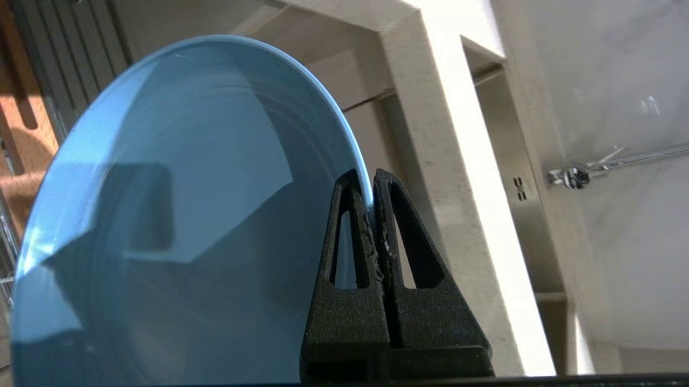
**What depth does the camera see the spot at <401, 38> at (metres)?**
around 0.269 m

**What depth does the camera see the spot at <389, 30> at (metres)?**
around 0.270 m

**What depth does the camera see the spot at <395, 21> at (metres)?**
around 0.265 m

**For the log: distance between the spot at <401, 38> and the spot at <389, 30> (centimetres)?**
around 1.1 cm

